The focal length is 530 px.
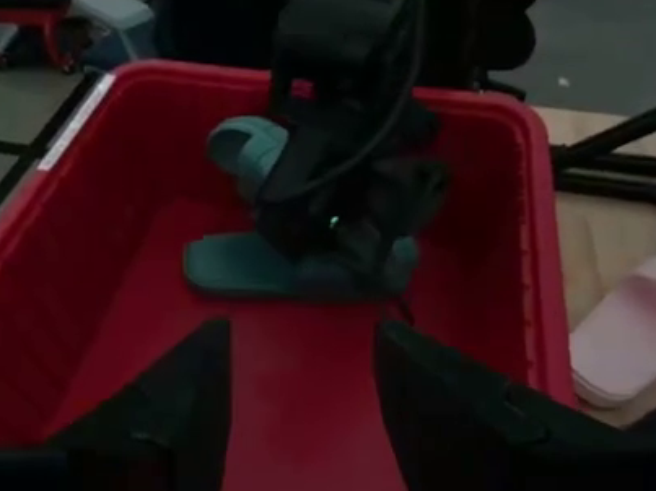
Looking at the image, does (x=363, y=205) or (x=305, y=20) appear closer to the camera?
(x=305, y=20)

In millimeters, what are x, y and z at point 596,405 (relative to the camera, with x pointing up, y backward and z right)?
(-161, -563, 265)

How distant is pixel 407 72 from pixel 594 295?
44.1cm

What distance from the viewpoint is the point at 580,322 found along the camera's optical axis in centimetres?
62.7

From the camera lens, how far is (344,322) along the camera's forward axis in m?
0.601

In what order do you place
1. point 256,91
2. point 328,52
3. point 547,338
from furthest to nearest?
point 256,91
point 547,338
point 328,52

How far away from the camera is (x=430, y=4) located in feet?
1.825

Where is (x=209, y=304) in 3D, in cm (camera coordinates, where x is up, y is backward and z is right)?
(-6.9, -60.3, -14.0)

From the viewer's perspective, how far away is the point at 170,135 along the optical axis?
62.0cm

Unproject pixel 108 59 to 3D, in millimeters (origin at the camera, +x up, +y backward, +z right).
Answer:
(566, -1525, -665)

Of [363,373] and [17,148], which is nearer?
[363,373]

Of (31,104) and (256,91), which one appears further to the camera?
(31,104)

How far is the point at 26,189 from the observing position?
1.434ft

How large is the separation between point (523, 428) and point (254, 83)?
1.777ft

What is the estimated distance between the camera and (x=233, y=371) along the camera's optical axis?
1.808 feet

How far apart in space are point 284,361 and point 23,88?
259.7 cm

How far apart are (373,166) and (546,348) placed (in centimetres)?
17.2

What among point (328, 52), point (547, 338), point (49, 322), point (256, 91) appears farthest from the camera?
point (256, 91)

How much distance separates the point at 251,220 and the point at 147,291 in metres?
0.166

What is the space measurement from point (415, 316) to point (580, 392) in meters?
0.175

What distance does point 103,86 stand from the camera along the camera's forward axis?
1.767 ft

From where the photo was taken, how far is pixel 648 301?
60.4 centimetres

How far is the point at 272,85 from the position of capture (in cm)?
35.7
